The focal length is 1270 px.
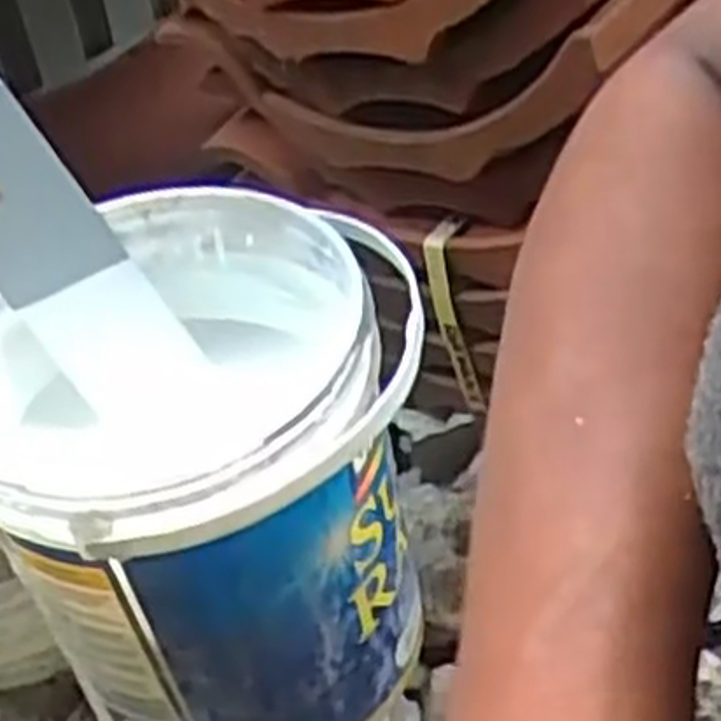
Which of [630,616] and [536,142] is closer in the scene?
[630,616]

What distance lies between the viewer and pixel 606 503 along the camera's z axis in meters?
0.25

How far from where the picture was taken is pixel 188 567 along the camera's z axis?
462 mm

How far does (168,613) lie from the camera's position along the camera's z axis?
479 mm

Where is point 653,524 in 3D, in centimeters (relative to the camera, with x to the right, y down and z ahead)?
(5.9, 3.3, 25.0)

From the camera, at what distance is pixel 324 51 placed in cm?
59.1

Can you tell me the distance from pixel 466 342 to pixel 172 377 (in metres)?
0.16

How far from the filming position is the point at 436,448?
0.69m

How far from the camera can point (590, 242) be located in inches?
11.52

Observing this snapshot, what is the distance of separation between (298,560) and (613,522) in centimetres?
24.3

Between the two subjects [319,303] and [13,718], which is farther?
[13,718]

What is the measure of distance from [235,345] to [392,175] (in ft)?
0.38

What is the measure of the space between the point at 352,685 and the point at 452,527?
0.12 m

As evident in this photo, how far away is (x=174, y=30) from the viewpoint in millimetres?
659

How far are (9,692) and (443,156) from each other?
0.36m

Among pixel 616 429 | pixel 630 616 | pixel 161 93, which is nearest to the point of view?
pixel 630 616

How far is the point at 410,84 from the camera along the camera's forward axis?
1.883 ft

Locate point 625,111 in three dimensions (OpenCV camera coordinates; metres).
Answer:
(0.065, -0.061, 0.311)

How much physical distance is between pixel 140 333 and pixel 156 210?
0.06 metres

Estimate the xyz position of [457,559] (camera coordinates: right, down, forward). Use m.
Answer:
(0.049, 0.100, 0.630)

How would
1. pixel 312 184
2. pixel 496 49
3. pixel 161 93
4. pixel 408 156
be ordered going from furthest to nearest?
pixel 161 93, pixel 312 184, pixel 408 156, pixel 496 49

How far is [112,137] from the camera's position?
1038 millimetres

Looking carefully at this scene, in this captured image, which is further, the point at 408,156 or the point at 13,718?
the point at 13,718
